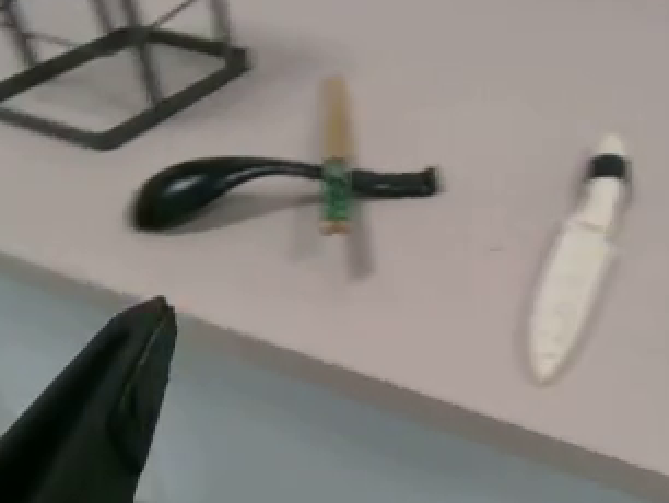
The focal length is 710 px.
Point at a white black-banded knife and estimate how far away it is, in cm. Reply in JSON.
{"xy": [578, 285], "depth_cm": 32.8}
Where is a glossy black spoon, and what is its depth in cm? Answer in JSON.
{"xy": [195, 193], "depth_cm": 36.3}
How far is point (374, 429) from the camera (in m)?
0.337
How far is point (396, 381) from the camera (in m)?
0.294
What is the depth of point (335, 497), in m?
0.396
